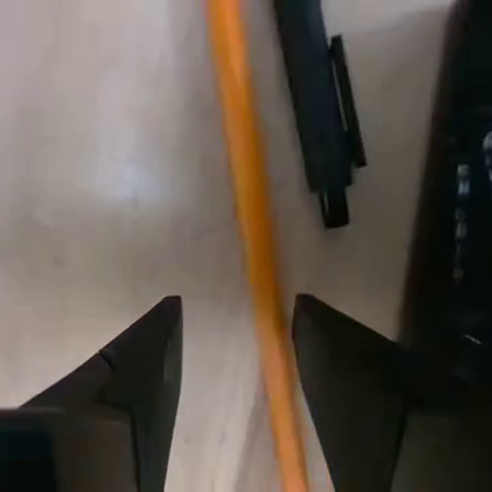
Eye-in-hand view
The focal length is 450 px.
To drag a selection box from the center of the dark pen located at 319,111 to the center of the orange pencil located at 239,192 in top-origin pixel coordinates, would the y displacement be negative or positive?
Positive
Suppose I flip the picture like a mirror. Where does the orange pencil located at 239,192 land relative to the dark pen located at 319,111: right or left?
Right
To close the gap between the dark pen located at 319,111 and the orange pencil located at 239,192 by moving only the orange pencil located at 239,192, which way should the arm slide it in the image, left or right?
Right
